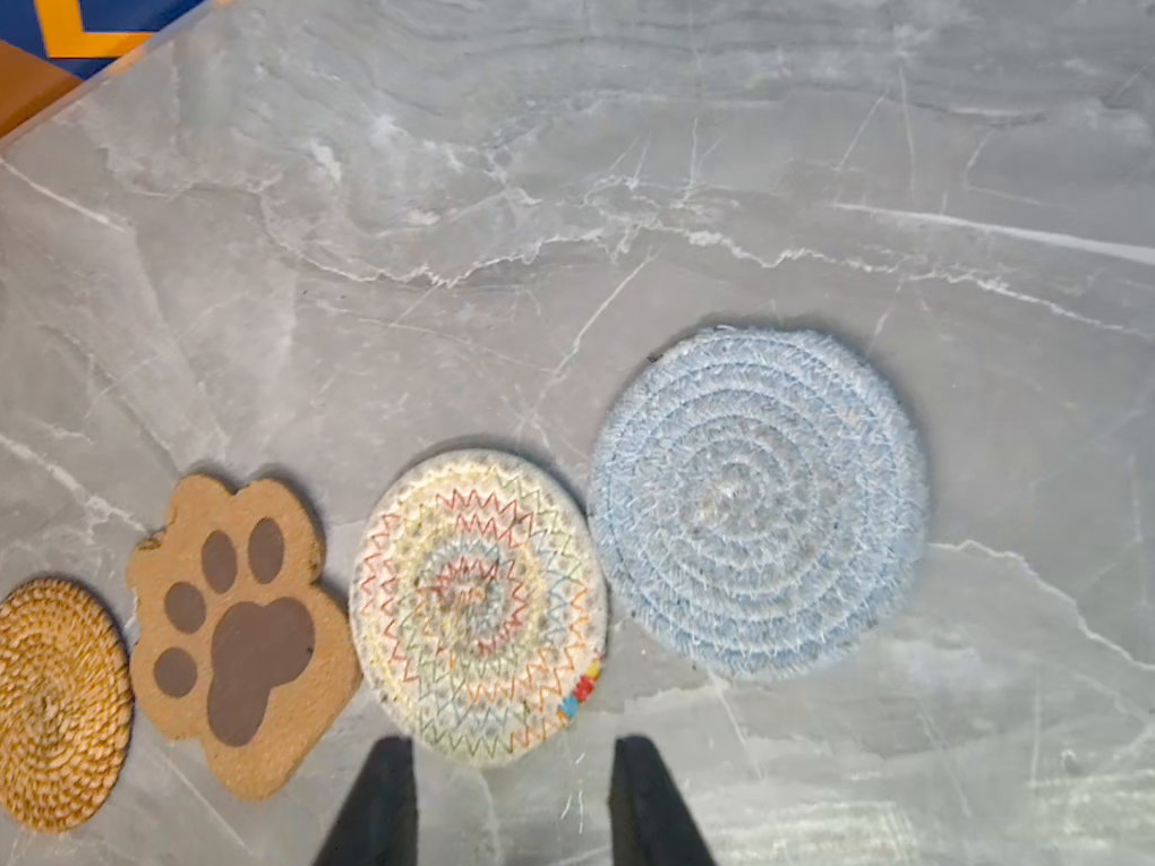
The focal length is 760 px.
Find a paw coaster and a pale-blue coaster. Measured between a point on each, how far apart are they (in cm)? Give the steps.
Paw coaster: pixel (246, 676), depth: about 31.8 cm
Pale-blue coaster: pixel (759, 482), depth: about 24.8 cm
Offset in the image plane: about 21.1 cm
Depth offset = 31.8 - 24.8 = 7.0 cm
Total distance = sqrt(offset in the image plane^2 + depth offset^2) = sqrt(21.1^2 + 7.0^2) = 22.2 cm
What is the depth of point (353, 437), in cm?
31.8
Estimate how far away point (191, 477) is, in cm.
34.0
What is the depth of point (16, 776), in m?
0.365
